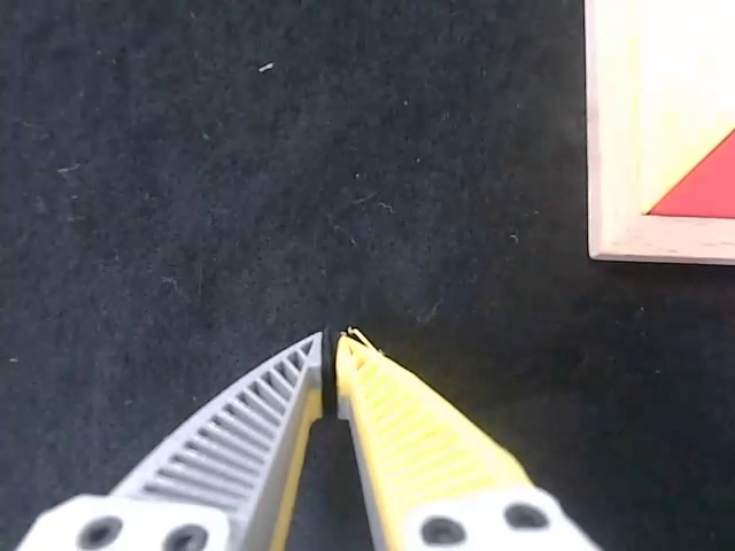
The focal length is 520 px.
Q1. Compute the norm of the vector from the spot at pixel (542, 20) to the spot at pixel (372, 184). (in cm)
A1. Roughly 6.6 centimetres

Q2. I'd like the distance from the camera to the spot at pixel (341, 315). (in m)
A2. Roughly 0.139 metres

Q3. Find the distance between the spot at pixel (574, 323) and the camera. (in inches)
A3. Roughly 5.4 inches

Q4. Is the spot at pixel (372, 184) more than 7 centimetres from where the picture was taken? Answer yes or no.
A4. Yes

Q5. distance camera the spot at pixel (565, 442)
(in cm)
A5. Roughly 13.4 centimetres

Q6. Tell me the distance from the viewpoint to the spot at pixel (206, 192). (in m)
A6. Roughly 0.144 metres

